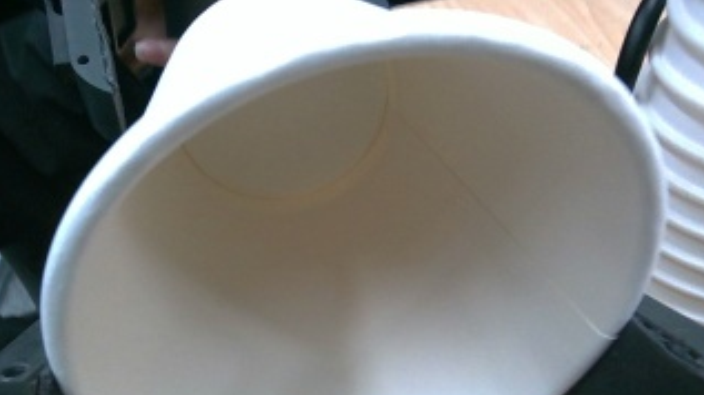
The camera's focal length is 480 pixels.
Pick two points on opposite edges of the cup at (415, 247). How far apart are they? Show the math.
True size ≈ 7.3 cm
Opposite edges: (52, 247), (656, 247)
Size in pixels = 656 - 52 = 604 px
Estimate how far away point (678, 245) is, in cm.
15.3
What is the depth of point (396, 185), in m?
0.103
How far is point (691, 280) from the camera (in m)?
0.155
